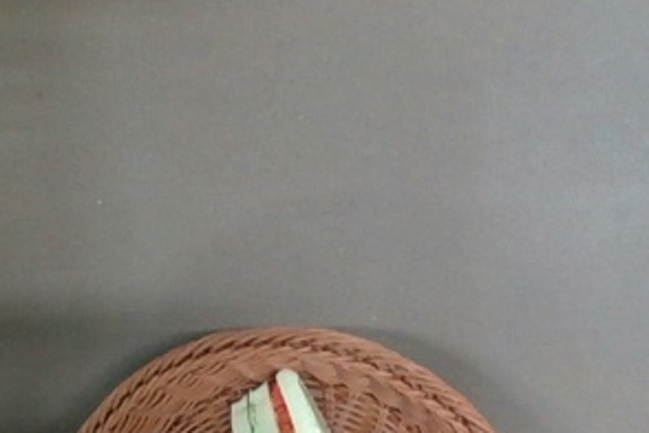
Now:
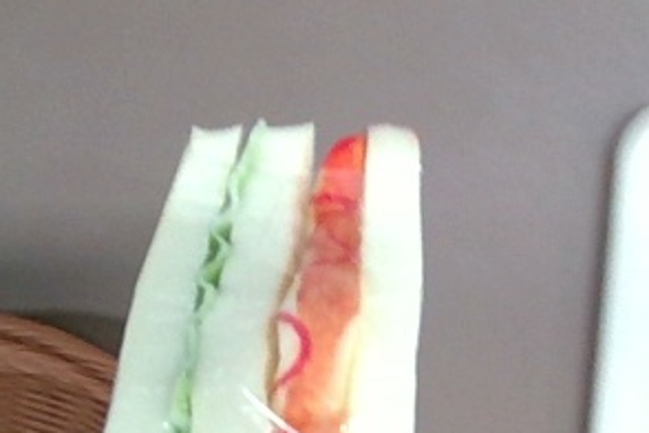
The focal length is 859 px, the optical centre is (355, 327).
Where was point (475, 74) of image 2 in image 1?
out of view
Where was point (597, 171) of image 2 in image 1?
out of view
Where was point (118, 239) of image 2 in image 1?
[399, 262]
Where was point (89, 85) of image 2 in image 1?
[375, 126]
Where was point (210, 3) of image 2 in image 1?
[484, 50]
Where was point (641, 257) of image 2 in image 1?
out of view
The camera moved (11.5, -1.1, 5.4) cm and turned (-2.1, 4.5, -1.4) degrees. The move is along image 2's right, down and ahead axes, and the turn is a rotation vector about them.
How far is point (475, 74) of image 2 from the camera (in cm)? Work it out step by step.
Match in image 1: out of view, so can't triangulate
Estimated depth ≈ 44.7 cm
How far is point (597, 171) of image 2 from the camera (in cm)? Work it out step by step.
Match in image 1: out of view, so can't triangulate
Estimated depth ≈ 45.6 cm
